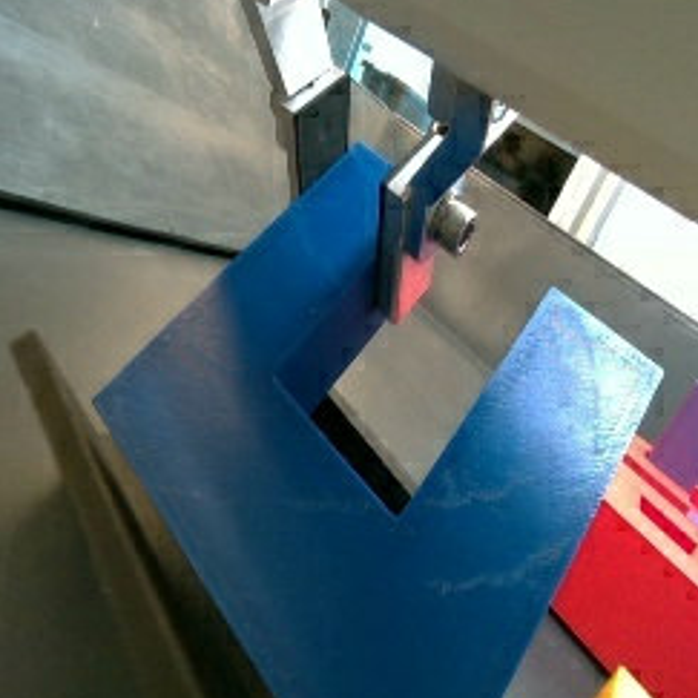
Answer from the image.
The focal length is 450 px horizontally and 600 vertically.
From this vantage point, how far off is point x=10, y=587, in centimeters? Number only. 10.8
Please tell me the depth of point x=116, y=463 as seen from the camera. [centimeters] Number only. 14.1
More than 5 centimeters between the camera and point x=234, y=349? Yes
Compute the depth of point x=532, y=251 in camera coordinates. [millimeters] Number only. 532
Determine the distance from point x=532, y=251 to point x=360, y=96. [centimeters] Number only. 25.8
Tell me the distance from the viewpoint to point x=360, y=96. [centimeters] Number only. 57.2
